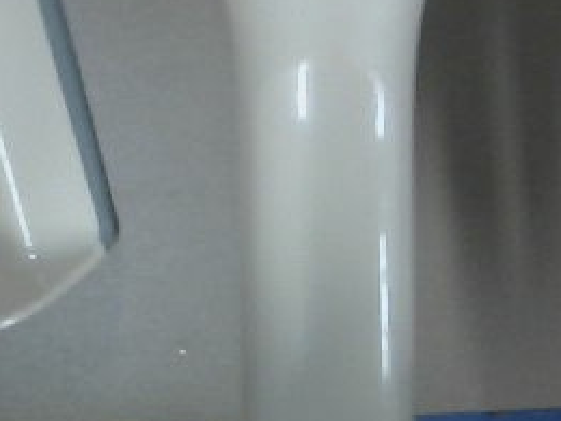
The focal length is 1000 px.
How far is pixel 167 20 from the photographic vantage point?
0.227m

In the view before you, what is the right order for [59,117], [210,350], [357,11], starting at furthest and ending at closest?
1. [210,350]
2. [59,117]
3. [357,11]

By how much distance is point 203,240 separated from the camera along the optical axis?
0.805ft

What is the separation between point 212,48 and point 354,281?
0.377 ft

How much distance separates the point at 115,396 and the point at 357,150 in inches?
6.18

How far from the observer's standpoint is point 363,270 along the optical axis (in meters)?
0.126

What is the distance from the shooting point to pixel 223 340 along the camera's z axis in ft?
0.835

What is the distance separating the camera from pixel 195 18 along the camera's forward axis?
0.226 metres

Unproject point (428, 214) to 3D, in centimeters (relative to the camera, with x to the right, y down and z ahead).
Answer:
(3.5, 0.1, 24.0)

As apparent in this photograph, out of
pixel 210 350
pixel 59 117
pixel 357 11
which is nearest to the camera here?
pixel 357 11

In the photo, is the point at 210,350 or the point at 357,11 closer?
the point at 357,11

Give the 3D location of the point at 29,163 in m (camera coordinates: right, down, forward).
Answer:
(-0.060, -0.011, 0.238)

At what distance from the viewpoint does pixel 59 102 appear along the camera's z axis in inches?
9.19

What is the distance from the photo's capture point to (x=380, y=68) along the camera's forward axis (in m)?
0.124

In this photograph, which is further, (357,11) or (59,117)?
(59,117)

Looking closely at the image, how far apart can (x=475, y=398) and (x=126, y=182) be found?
0.103 meters

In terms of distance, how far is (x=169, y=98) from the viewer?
233mm

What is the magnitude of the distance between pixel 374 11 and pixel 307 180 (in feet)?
0.073

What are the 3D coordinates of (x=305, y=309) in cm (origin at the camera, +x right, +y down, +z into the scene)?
(0.3, 1.2, 12.6)

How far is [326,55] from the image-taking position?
0.123 m

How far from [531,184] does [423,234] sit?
2.8 cm

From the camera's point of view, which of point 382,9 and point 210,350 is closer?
point 382,9
